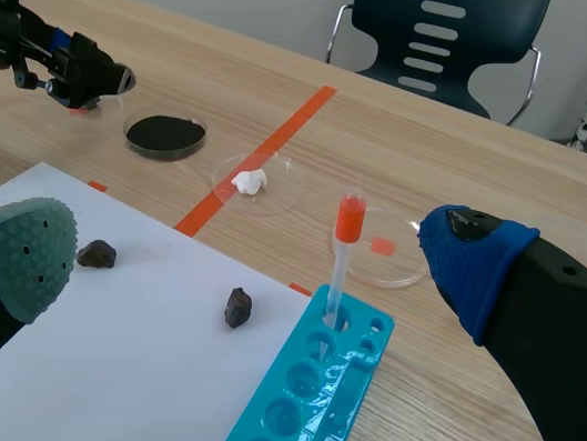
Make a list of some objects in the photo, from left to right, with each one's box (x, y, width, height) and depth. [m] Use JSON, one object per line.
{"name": "clear petri dish", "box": [28, 91, 96, 43], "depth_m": 0.506}
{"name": "dark brown rock", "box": [77, 240, 40, 29], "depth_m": 0.341}
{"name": "petri dish with black powder", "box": [123, 109, 83, 52], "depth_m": 0.475}
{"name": "clear petri dish", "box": [211, 152, 92, 65], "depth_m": 0.443}
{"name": "dark brown rock", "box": [224, 288, 28, 41], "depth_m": 0.319}
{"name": "white crumpled material", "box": [232, 169, 35, 27], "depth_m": 0.425}
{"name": "test tube with orange cap", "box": [323, 189, 43, 140], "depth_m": 0.206}
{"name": "clear petri dish", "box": [348, 207, 79, 82], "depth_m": 0.396}

